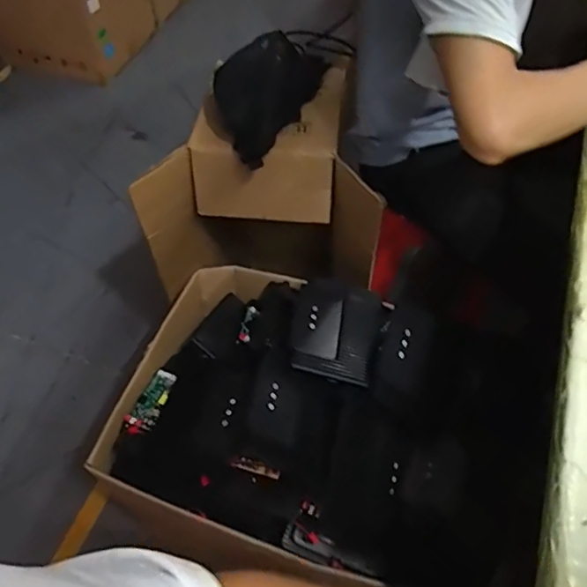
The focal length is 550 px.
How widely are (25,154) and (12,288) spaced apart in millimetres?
474

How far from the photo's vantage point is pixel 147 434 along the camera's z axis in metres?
0.828

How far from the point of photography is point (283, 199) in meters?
0.995

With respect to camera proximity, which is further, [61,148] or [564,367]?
[61,148]

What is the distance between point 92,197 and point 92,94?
365 millimetres

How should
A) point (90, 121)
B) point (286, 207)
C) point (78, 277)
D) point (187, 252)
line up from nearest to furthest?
point (286, 207) → point (187, 252) → point (78, 277) → point (90, 121)

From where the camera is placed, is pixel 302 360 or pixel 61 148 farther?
pixel 61 148

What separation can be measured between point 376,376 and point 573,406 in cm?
34.4

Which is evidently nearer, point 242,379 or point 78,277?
point 242,379

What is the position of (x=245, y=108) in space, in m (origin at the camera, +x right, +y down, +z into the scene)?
(-0.082, -0.315, 0.939)

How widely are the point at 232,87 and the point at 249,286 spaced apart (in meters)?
0.353

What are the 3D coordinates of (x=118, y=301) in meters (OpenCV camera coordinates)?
(-0.452, 0.022, 1.423)

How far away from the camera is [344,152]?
1.030 m

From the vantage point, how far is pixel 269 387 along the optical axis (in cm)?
77.1

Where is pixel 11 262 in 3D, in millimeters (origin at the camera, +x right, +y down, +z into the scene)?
(-992, -110, 1942)

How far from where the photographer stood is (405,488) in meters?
0.746

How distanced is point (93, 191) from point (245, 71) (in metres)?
1.212

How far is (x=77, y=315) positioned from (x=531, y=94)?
1188 mm

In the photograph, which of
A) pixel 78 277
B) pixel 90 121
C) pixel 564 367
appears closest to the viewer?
pixel 564 367

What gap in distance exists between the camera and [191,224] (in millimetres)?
1059

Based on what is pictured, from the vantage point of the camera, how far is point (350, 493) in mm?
755

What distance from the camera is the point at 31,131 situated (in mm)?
1956

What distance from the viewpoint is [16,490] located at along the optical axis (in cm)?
118.2
